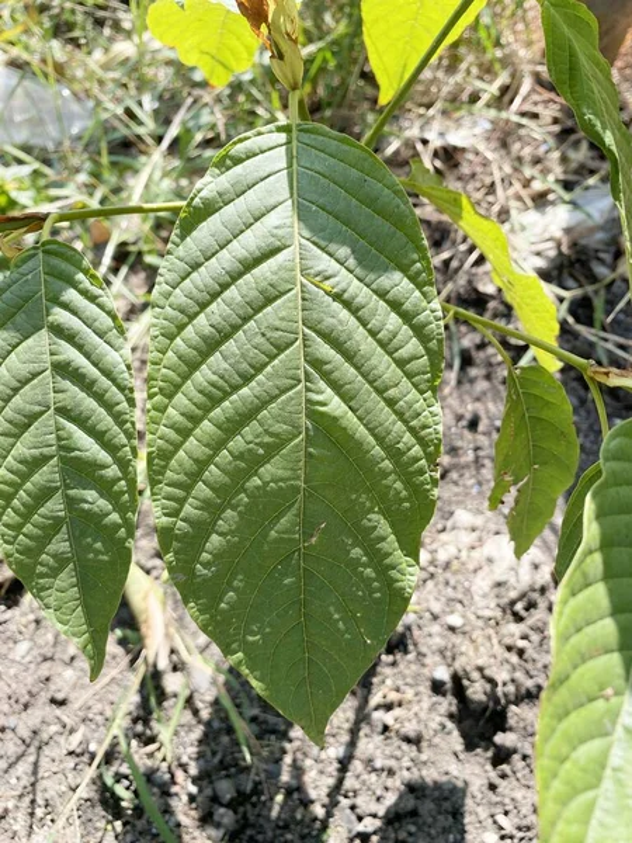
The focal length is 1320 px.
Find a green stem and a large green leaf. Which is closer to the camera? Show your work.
Green stem: pixel (521, 337), depth: about 49.3 cm
Large green leaf: pixel (297, 410), depth: about 41.8 cm
Compare the depths: 41.8 < 49.3
Closer to the camera: large green leaf
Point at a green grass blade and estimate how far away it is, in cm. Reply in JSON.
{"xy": [146, 794], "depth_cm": 61.3}
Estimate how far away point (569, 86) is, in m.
0.47
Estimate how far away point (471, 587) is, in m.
0.69
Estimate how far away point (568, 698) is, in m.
0.38
